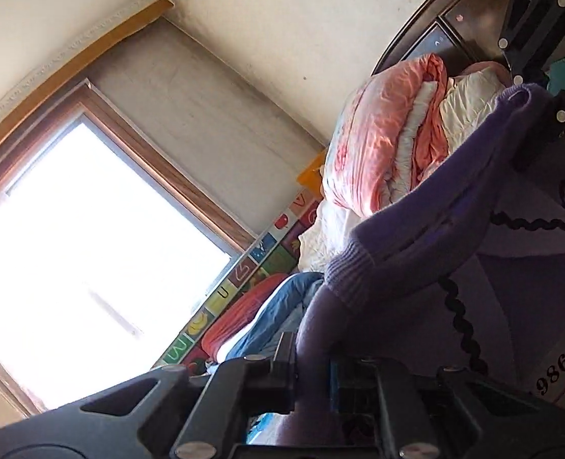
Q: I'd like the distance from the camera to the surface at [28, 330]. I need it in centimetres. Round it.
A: 156 cm
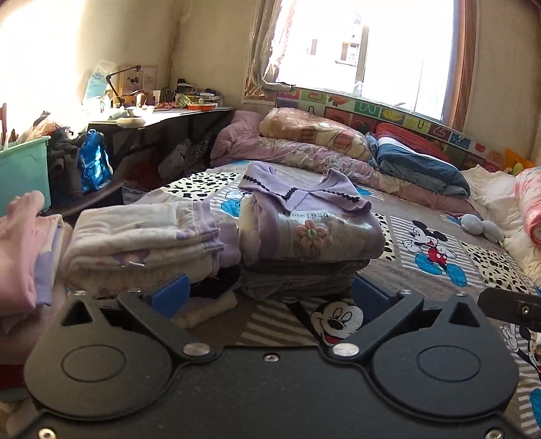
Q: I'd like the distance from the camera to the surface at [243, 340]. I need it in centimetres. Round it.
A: 35 cm
